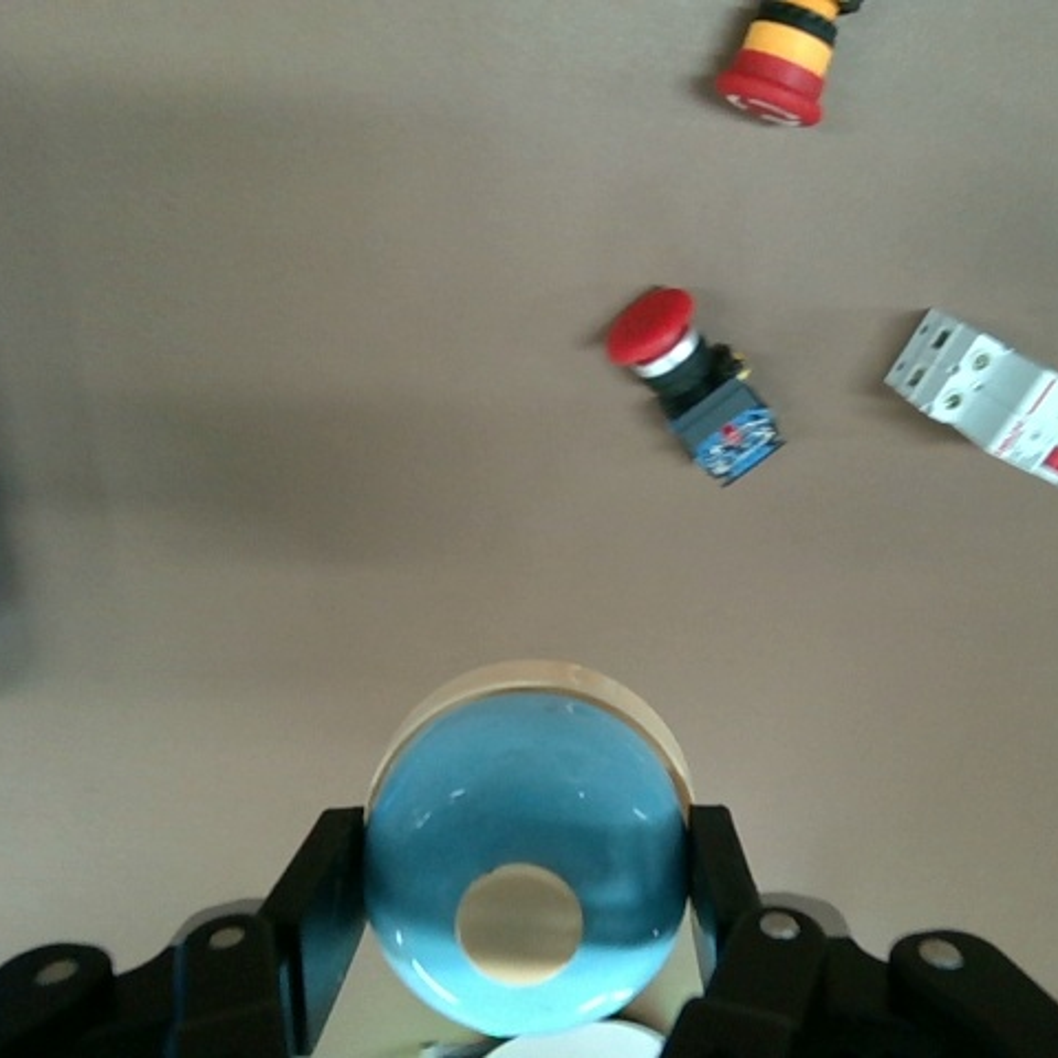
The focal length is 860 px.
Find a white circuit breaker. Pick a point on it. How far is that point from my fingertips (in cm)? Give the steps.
Where the fingertips would meet: pixel (524, 843), depth ≈ 16.4 cm
White circuit breaker: pixel (1019, 408), depth ≈ 31.3 cm
Forward = object depth − fingertip depth = 31.3 − 16.4 = 14.9 cm
Right of the fingertips ≈ 17.3 cm
Down from the fingertips ≈ -10.5 cm
Total distance = √(forward² + right² + down²) = √(14.9² + 17.3² + (-10.5)²) = 25.1 cm
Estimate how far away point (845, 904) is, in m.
0.552
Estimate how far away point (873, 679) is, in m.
0.456
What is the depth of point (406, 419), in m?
0.352
